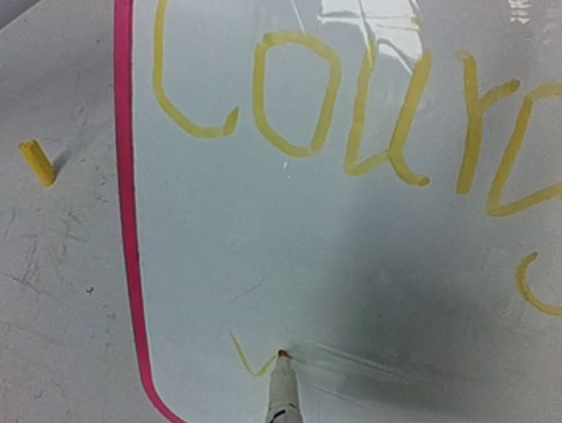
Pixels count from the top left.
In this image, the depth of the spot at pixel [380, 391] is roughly 139 millimetres.
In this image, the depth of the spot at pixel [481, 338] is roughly 118 millimetres.
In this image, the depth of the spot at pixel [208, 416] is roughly 179 millimetres.
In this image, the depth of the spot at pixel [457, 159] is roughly 99 millimetres.
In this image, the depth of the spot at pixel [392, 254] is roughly 116 millimetres.
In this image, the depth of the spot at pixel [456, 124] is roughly 96 millimetres.
